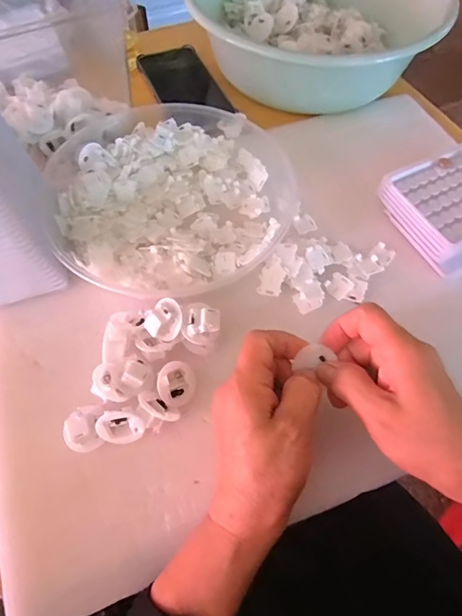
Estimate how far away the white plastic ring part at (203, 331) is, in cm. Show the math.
Edge pixels: (201, 303), (201, 354)
Real size ≈ 4.0 cm
Size in pixels = 354 - 303 = 51 px
Focal length ≈ 410 px
Depth = focal length · real size / size in pixels = 410 · 4.0 / 51 = 32.2 cm
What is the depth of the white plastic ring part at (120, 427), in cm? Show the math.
Edge pixels: (95, 427), (145, 427)
Real size ≈ 3.5 cm
Size in pixels = 145 - 95 = 50 px
Depth = focal length · real size / size in pixels = 410 · 3.5 / 50 = 28.7 cm
